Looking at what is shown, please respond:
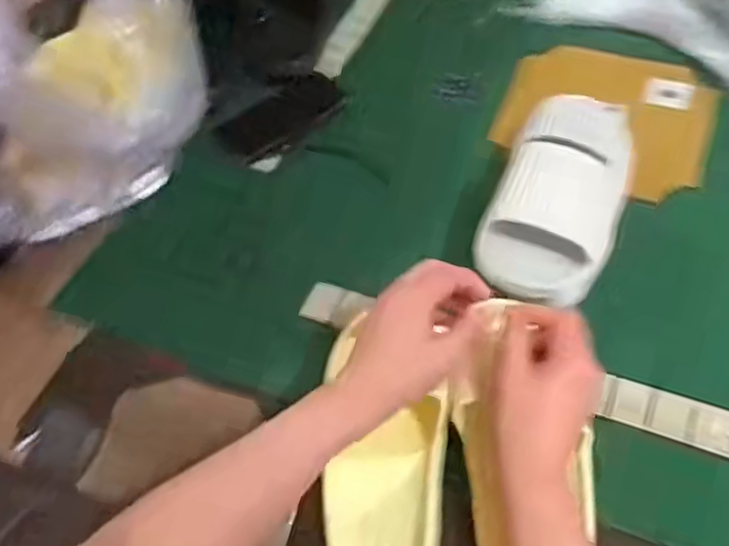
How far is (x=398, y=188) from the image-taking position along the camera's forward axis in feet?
2.406

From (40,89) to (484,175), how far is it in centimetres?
44.9

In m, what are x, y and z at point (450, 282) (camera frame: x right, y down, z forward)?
(0.063, 0.007, 0.498)

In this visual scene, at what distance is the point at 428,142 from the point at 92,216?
366 mm

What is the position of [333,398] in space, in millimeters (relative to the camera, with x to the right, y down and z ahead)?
(-20, 83, 450)

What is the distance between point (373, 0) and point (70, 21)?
1.352ft

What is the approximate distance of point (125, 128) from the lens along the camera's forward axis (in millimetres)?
702

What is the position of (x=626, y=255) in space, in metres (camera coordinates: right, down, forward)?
(0.283, -0.018, 0.733)

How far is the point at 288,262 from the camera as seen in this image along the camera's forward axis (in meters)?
0.707

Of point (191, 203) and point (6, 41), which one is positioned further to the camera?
point (191, 203)

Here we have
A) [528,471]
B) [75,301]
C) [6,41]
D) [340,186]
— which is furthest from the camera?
[340,186]

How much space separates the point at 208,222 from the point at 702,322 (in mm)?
514

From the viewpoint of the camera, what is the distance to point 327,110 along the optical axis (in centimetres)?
79.8

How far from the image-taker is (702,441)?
1.722 ft

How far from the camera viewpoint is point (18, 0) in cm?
59.0

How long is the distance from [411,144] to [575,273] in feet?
0.796

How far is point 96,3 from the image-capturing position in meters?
0.643

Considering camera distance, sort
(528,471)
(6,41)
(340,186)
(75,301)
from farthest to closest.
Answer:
(340,186), (75,301), (6,41), (528,471)

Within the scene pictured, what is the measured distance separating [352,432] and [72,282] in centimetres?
35.8

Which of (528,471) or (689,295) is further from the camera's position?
(689,295)

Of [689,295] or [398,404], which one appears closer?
[398,404]

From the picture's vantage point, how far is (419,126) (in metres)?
0.724

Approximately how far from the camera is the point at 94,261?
667 millimetres
